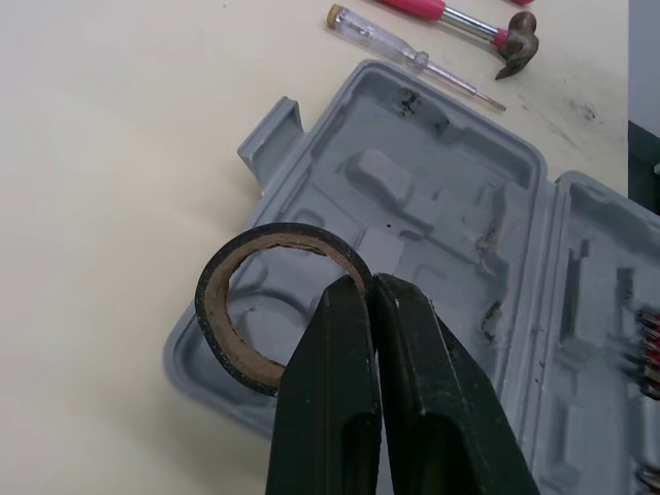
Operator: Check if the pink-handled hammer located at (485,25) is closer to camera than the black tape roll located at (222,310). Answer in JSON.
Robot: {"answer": false}
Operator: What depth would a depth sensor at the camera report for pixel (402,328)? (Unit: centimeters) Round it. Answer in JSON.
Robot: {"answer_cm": 7}
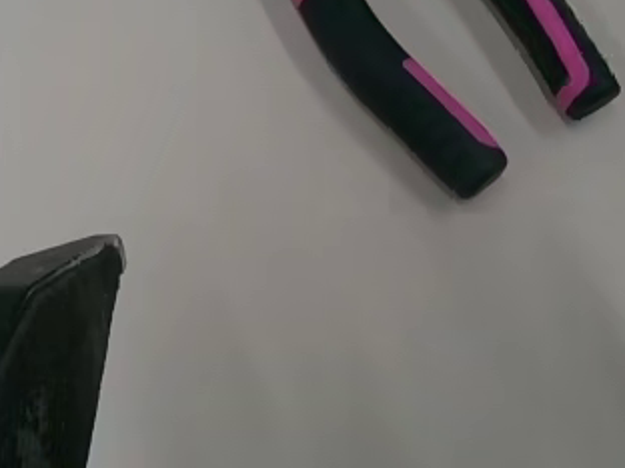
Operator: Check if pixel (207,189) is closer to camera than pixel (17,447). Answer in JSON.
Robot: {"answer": false}
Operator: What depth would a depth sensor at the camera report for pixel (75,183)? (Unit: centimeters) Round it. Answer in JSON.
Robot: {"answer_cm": 17}
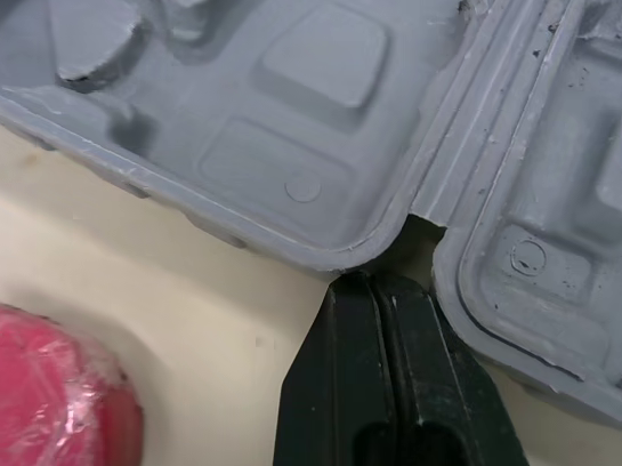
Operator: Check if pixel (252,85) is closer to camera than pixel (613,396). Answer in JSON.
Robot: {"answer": false}
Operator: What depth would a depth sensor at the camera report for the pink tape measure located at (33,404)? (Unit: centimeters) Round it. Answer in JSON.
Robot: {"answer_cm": 8}
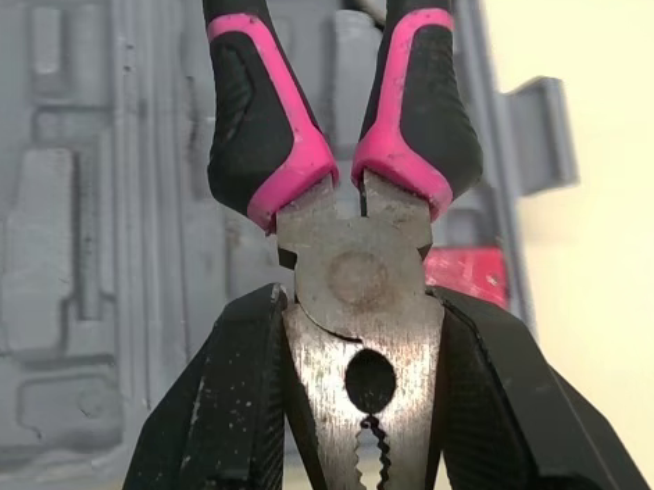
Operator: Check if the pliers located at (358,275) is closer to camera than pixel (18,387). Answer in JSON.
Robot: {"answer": true}
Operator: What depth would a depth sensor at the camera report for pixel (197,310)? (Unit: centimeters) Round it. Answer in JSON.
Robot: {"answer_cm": 17}
